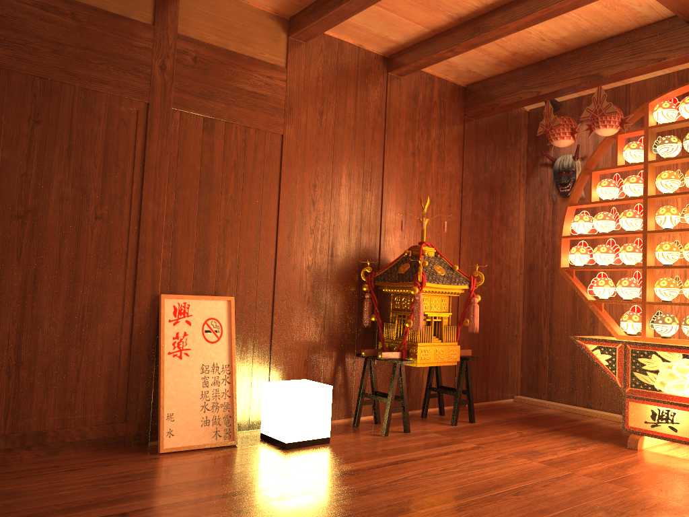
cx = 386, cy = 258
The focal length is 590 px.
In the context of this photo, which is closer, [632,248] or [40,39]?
[40,39]

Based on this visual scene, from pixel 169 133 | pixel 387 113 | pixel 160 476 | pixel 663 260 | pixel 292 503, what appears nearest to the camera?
pixel 292 503

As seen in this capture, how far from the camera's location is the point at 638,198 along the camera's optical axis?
12.3ft

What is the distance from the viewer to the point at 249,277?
138 inches

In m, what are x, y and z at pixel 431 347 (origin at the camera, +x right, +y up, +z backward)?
(0.29, -0.56, -3.74)

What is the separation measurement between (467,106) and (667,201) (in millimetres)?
1642

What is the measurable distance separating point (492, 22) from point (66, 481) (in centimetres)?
319

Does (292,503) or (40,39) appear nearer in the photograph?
(292,503)

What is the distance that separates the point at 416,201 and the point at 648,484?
2385 millimetres

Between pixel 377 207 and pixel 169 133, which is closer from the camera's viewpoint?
pixel 169 133

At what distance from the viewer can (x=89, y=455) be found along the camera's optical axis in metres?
2.87

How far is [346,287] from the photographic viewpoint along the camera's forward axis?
12.9 ft

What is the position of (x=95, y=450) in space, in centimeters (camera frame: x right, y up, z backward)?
(-143, -95, -294)

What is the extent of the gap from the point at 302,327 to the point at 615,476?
194cm

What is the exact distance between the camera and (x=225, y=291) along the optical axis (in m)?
3.40

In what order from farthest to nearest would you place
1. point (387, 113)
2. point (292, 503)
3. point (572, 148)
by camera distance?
point (572, 148)
point (387, 113)
point (292, 503)

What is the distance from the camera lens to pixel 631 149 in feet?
12.5

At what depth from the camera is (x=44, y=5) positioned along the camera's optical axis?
284 cm

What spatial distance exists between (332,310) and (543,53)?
226 centimetres

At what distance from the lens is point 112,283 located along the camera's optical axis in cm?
301

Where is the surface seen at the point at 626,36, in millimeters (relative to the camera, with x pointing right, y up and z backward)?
(1498, 1381, -3704)

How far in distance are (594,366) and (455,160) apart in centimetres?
192

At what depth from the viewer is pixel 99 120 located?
2994mm
